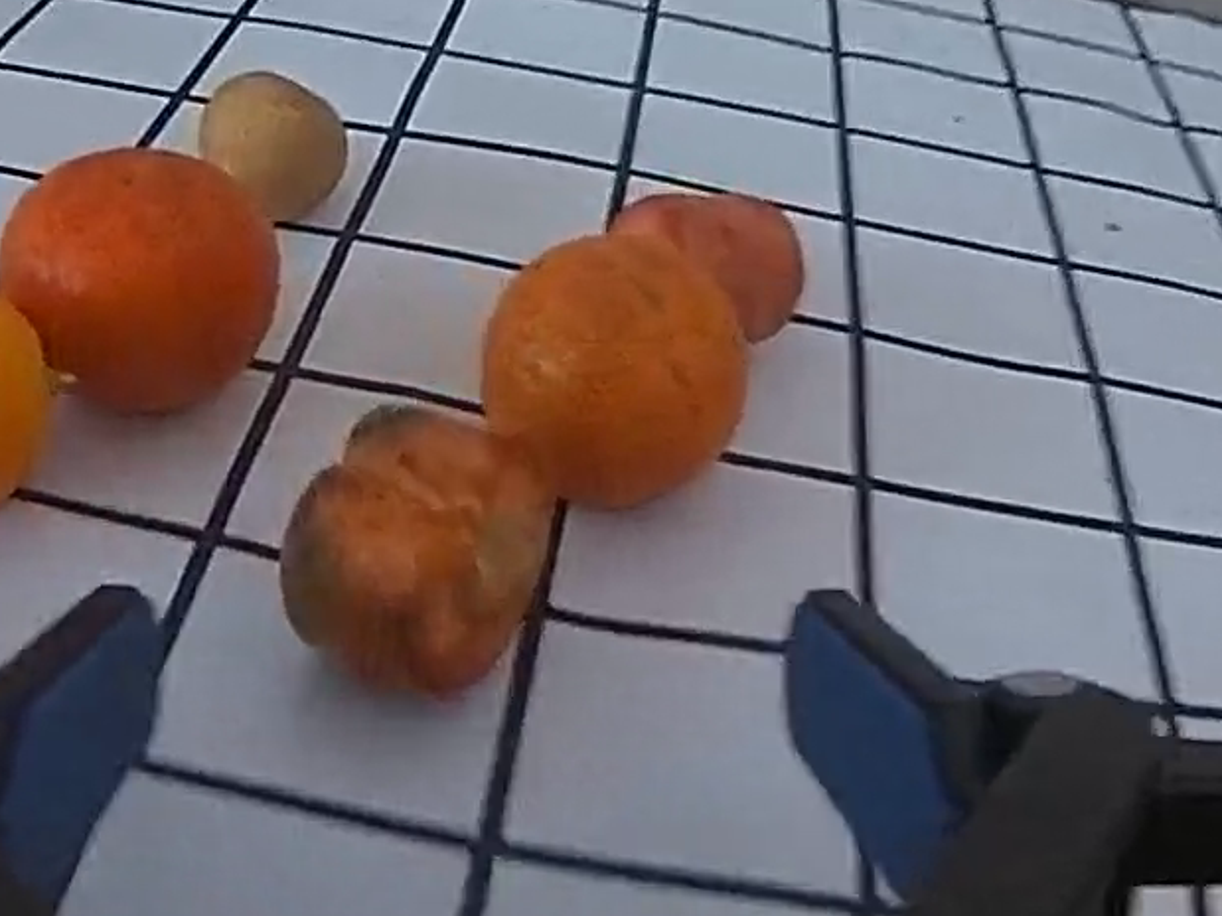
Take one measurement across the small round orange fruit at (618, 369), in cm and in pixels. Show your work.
Actual size ≈ 3.8 cm
Edges: (520, 273), (711, 459)
Size in the image = sqrt((711 - 520)^2 + (459 - 273)^2) = 267 px
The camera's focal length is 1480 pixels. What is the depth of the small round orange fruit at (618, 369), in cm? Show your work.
Distance from the camera = focal length * actual size / size in the image = 1480 * 3.8 / 267 = 21.1 cm
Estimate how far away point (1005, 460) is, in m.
0.23
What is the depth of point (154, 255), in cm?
20.4
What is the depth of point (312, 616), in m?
0.17
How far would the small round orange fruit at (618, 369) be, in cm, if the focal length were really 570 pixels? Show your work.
Distance from the camera = focal length * actual size / size in the image = 570 * 3.8 / 267 = 8.1 cm
